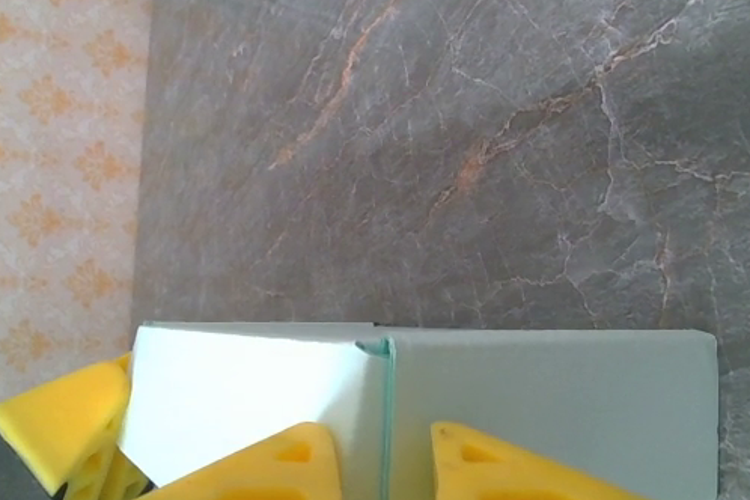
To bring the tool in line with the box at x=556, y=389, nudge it right.
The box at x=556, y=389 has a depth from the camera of 11 cm.
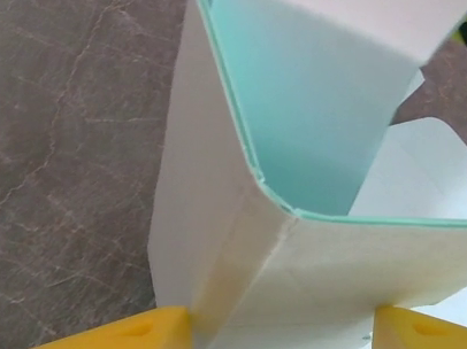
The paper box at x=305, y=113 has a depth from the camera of 7 cm.
